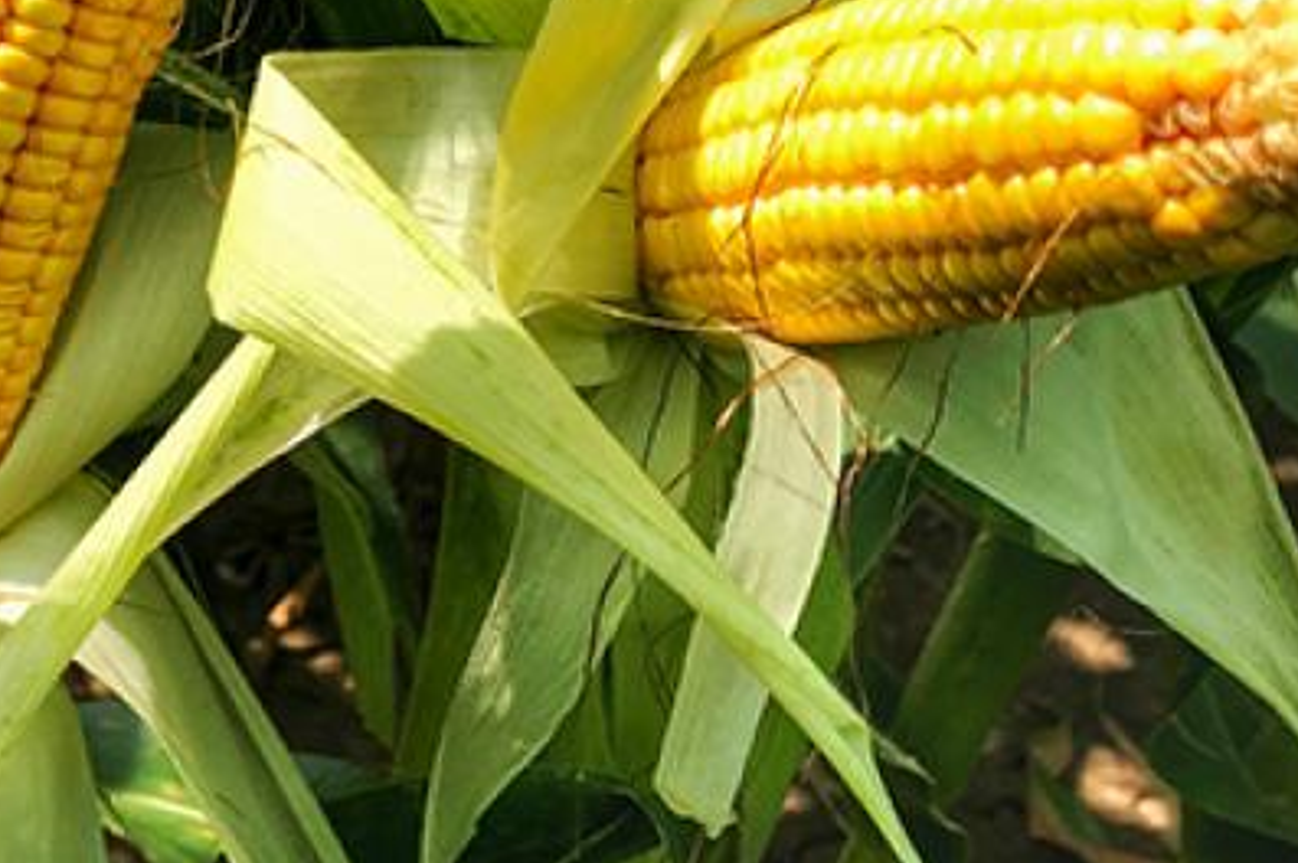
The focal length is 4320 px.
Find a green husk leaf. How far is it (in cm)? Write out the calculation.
Pixel: (472, 380)
Endpoints: (243, 158), (910, 845)
Size in the image = sqrt((910 - 243)^2 + (845 - 158)^2) = 958 px
True size ≈ 13.3 cm
Depth = focal length * true size / size in the image = 4320 * 13.3 / 958 = 60.0 cm
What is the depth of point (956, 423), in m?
0.661
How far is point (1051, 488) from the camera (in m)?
0.653
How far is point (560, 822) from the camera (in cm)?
75.4
